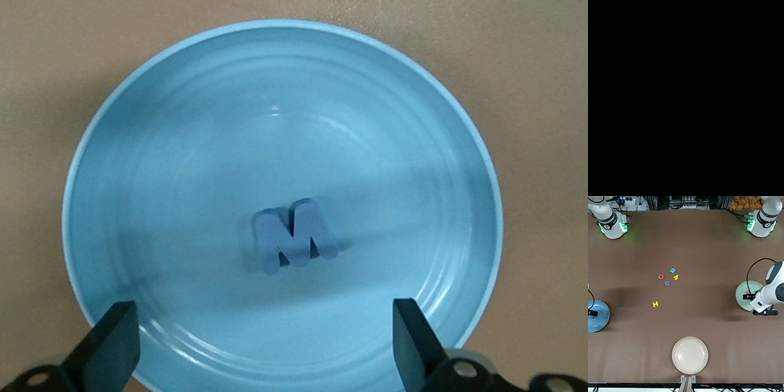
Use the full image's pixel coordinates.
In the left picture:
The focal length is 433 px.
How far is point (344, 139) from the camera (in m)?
0.203
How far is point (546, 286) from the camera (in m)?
0.221
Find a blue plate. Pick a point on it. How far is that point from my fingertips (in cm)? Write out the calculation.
Where the fingertips would meet: pixel (266, 305), depth: about 16.4 cm
Blue plate: pixel (158, 124), depth: about 19.7 cm
Forward = object depth - fingertip depth = 19.7 - 16.4 = 3.3 cm
Right of the fingertips: about -5.1 cm
Down from the fingertips: about -7.0 cm
Distance = sqrt(forward^2 + right^2 + down^2) = sqrt(3.3^2 + (-5.1)^2 + (-7.0)^2) = 9.3 cm
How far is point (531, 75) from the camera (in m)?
0.201
